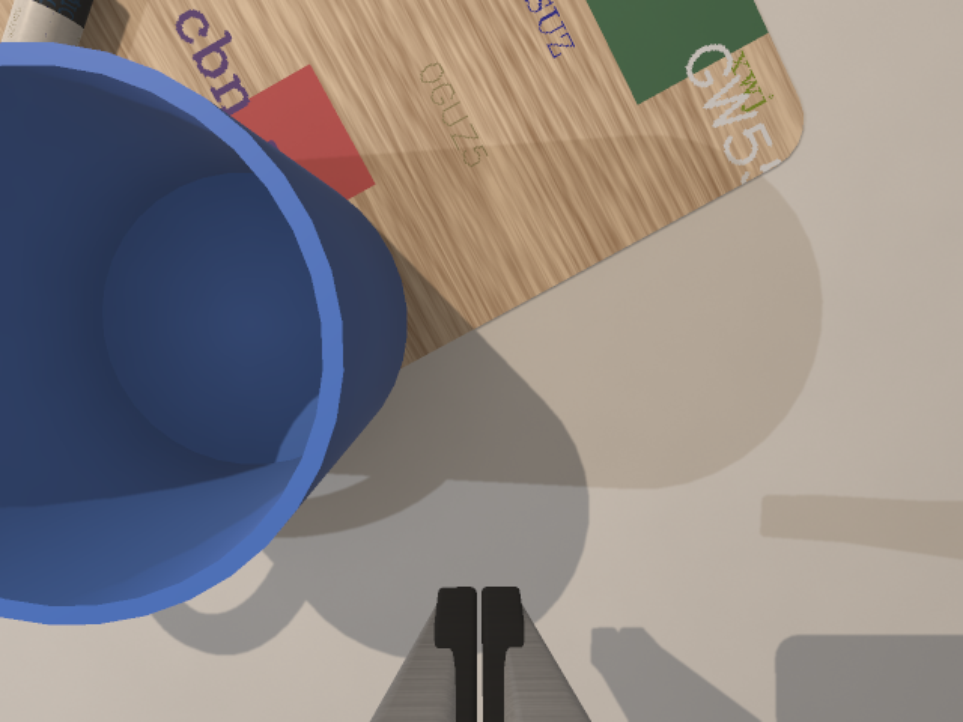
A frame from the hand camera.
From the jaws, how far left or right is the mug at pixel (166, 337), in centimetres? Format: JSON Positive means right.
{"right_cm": -8}
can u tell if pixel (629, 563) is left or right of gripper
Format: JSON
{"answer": "right"}
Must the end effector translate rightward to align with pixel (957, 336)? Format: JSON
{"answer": true}
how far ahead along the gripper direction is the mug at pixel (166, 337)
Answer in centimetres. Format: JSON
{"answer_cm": 6}
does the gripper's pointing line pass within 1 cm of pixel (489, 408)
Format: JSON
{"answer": false}
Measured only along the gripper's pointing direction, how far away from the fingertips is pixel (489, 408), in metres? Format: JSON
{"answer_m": 0.06}
